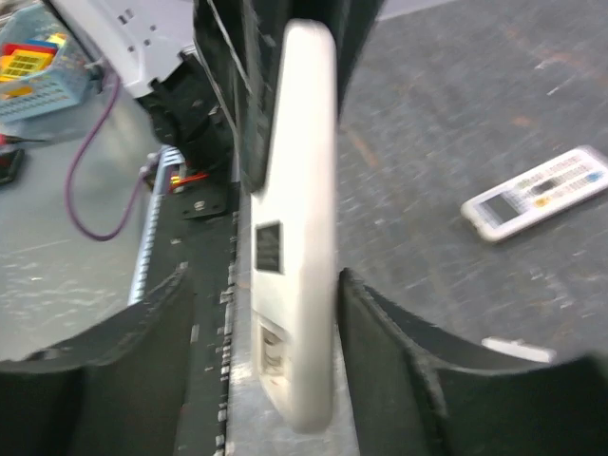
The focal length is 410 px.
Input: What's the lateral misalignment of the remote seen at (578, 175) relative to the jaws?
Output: Right by 28.7 centimetres
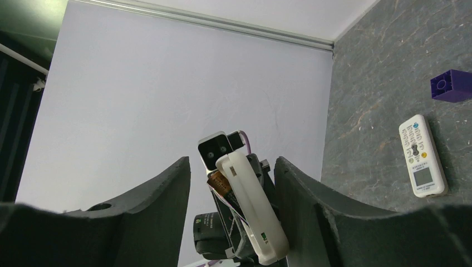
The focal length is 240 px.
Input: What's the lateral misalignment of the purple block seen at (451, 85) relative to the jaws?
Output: Right by 30.3 centimetres
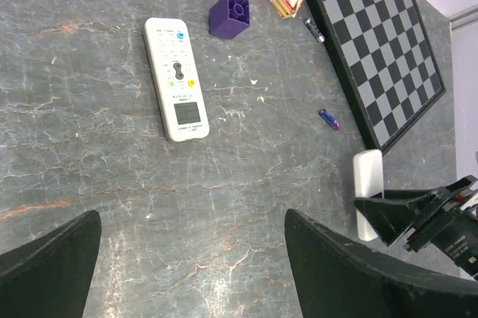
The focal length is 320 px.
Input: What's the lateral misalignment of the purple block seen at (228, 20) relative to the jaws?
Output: Right by 4.1 centimetres
